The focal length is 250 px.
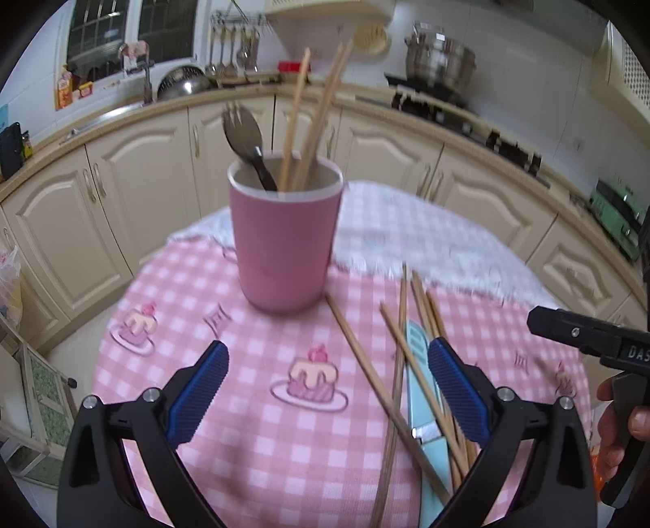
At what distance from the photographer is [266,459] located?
0.12 metres

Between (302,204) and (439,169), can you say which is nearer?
(302,204)

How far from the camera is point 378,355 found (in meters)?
0.19

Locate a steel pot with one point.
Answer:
[440, 61]

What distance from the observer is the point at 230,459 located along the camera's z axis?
11.9 cm

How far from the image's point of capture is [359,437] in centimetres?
14.4

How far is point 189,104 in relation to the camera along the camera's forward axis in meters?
0.68

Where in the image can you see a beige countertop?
[124, 119]

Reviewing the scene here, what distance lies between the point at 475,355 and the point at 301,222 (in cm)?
19.8

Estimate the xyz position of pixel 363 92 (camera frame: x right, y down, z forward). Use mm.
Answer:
(187, -940, 1057)

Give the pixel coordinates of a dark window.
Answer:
(165, 30)

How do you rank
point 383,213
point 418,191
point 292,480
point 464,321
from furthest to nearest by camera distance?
point 418,191 → point 383,213 → point 464,321 → point 292,480

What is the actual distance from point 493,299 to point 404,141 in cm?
64.4

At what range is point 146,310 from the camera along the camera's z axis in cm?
18.2

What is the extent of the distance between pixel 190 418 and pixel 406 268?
0.24 m

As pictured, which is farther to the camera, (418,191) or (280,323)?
(418,191)

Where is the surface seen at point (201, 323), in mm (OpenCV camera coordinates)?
(-105, 43, 186)

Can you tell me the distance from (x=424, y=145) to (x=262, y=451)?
2.680ft

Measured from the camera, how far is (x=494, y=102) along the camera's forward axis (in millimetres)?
781

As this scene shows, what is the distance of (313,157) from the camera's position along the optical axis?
0.18m

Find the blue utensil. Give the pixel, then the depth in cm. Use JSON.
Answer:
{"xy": [422, 410], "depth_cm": 15.6}
